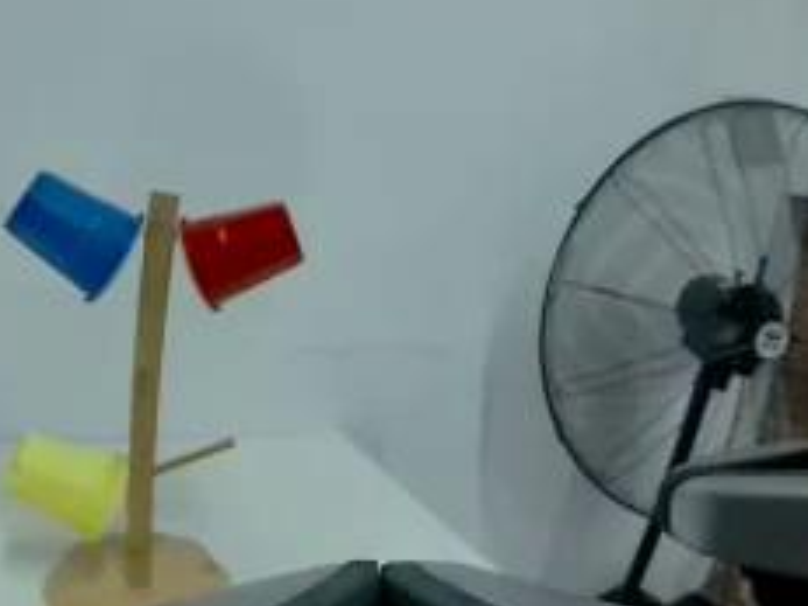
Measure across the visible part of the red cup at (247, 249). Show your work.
True size ≈ 7.8 cm
Opposite edges: (189, 269), (296, 233)
Size in pixels = √((296 - 189)² + (269 - 233)²) = 113 px
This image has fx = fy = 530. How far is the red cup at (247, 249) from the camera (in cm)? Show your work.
Distance = focal length × true size / size in pixels = 530 × 7.8 / 113 = 36.6 cm
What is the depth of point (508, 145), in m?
0.91
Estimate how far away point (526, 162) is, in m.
0.94
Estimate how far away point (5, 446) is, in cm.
58.2
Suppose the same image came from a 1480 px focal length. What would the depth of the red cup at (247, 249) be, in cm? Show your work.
Distance = focal length × true size / size in pixels = 1480 × 7.8 / 113 = 102.2 cm
